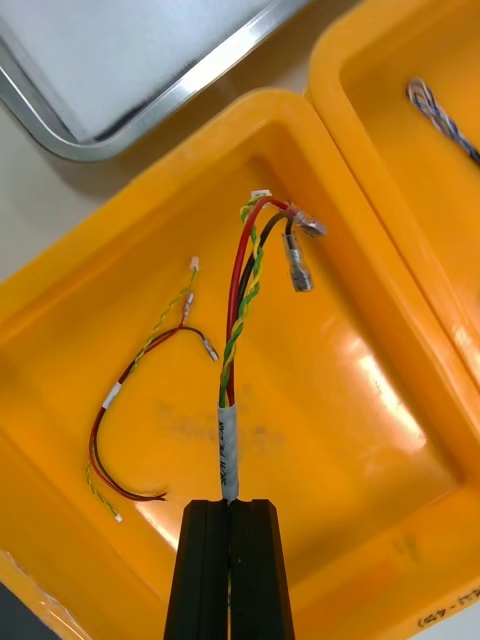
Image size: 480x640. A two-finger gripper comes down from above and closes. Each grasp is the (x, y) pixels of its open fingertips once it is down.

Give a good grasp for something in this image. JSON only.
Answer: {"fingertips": [[216, 244], [283, 274]]}

